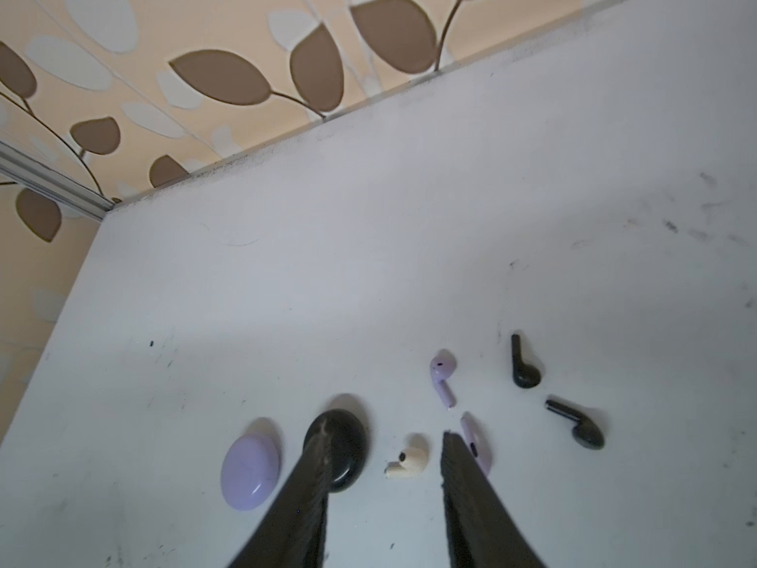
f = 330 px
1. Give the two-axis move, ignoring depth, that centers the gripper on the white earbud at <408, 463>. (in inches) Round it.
It needs 1 inch to the right and 4 inches down.
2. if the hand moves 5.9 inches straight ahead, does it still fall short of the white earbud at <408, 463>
Nope
